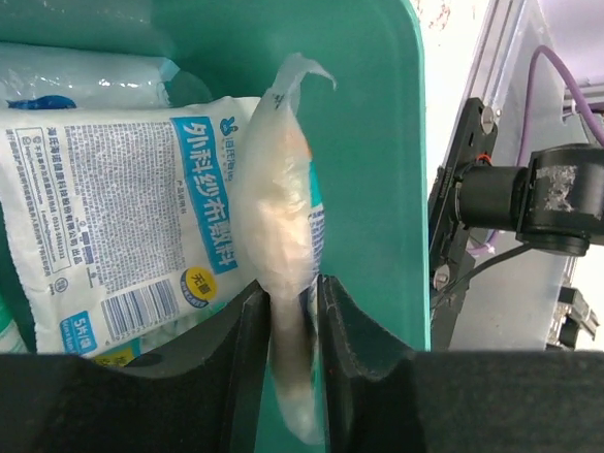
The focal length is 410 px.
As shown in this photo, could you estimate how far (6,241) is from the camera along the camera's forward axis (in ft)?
0.490

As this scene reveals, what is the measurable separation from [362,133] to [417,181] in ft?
0.095

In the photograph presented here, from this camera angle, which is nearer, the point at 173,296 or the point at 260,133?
the point at 260,133

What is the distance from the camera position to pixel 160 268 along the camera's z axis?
0.164 m

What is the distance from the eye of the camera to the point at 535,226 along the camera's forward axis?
325 millimetres

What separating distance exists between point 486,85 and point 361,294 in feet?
1.212

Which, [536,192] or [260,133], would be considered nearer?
[260,133]

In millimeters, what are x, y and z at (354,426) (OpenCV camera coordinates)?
(7, 28, 55)

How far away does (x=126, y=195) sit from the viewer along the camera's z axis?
5.93 inches

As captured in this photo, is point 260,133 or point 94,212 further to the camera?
point 94,212

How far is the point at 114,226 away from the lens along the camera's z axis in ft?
0.489

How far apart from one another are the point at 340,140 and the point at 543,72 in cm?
52.3

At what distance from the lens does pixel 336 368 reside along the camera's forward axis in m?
0.081

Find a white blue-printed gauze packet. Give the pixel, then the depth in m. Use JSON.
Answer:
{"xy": [114, 218], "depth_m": 0.149}

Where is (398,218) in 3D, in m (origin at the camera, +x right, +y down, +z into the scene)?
(0.036, -0.003, 0.153)

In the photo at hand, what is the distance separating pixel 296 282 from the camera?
122 mm

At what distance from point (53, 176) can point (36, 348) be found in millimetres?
63

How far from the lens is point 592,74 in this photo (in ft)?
1.927
